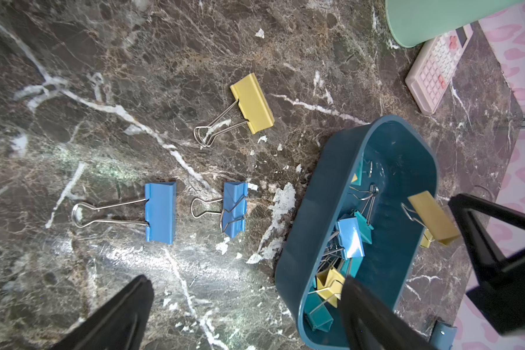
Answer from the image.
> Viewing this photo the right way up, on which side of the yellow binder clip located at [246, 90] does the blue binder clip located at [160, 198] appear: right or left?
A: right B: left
B
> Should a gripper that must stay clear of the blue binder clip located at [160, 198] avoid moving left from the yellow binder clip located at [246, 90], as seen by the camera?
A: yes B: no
A
